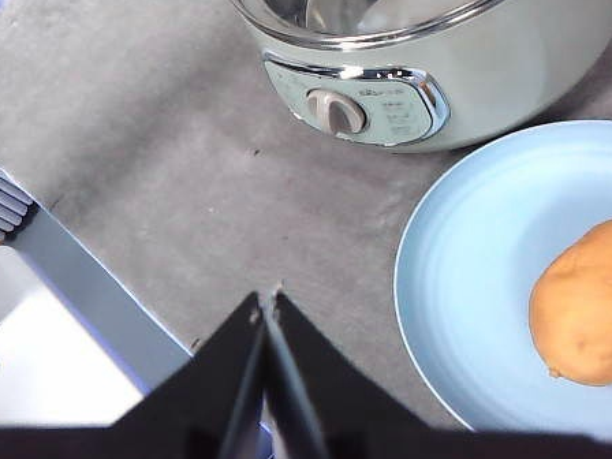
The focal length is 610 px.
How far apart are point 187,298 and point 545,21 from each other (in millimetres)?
303

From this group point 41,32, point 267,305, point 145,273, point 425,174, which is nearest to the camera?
point 267,305

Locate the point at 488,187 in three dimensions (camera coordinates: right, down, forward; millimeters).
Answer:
(116, -27, 400)

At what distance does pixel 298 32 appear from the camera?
35.0cm

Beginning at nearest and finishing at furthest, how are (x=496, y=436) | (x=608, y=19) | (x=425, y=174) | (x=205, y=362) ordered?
(x=496, y=436)
(x=205, y=362)
(x=608, y=19)
(x=425, y=174)

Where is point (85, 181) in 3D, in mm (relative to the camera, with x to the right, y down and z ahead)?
(-204, -45, 557)

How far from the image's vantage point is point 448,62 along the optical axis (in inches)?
12.93

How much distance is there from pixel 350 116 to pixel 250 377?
0.284 metres

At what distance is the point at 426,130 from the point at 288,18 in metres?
0.127

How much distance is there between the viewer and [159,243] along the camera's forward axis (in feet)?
1.627

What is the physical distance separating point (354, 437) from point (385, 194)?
0.375 metres

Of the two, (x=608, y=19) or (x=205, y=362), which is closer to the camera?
(x=205, y=362)

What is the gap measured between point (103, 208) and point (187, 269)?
0.382 ft

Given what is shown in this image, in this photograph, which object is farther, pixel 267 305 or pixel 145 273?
pixel 145 273

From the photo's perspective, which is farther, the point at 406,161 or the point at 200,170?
the point at 200,170

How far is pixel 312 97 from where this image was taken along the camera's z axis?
370 mm

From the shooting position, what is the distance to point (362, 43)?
32.4 centimetres

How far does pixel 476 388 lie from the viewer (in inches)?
14.17

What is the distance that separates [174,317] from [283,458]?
14.58 inches

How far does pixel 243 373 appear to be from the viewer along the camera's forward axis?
0.315 feet

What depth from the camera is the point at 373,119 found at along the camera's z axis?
0.369 metres

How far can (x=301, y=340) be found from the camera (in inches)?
4.21

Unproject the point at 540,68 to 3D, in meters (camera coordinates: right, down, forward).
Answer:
(0.132, -0.091, 0.355)
